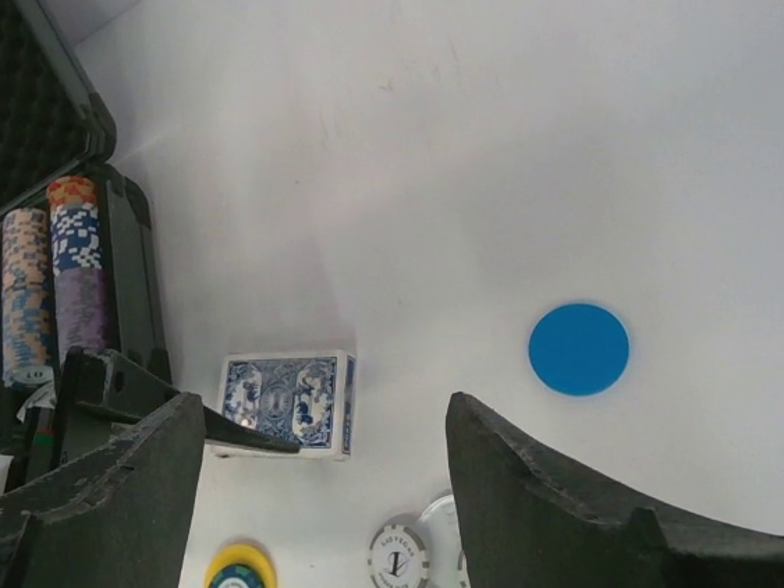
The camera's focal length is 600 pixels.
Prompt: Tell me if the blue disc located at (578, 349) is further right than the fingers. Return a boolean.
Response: true

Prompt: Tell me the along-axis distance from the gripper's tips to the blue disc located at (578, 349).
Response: Approximately 113 mm.

